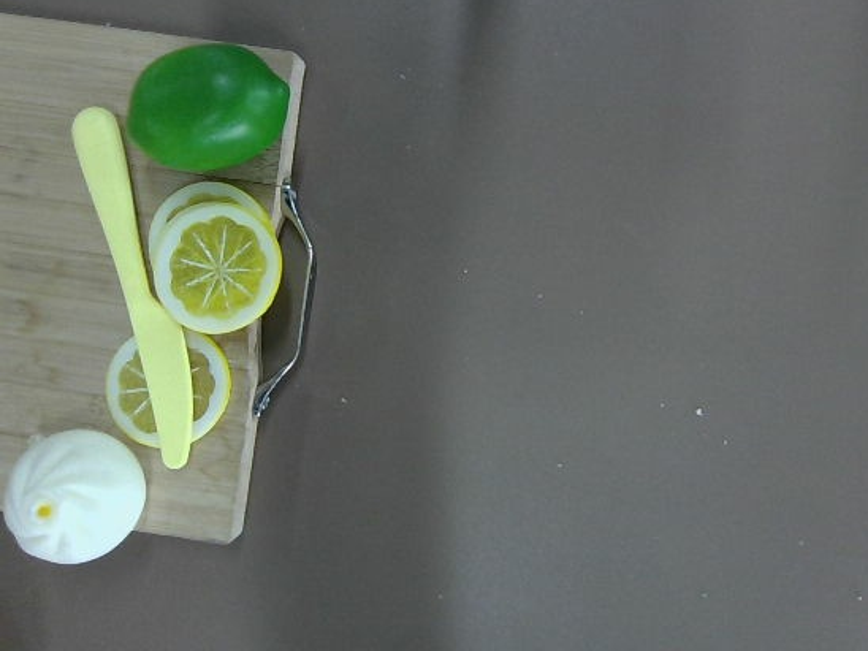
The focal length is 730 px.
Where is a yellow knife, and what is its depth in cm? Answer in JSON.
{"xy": [97, 129], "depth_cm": 34.1}
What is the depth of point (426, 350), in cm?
36.6
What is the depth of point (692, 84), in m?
0.364
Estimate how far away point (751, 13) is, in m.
0.363
